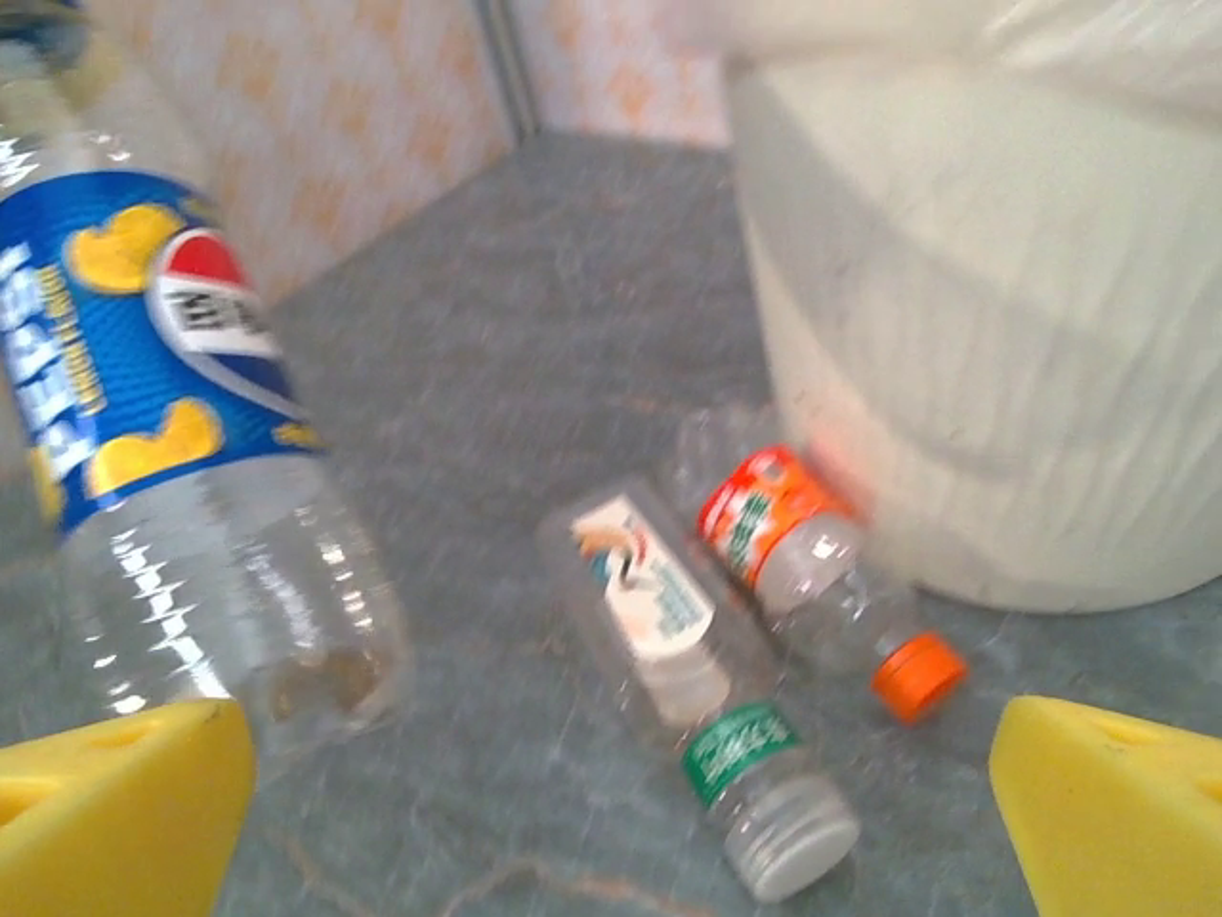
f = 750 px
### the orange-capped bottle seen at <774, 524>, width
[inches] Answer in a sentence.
Width-wise, the orange-capped bottle seen at <774, 524> comes in at 2.0 inches.

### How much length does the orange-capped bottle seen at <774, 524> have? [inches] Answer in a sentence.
The actual length of the orange-capped bottle seen at <774, 524> is close to 6.1 inches.

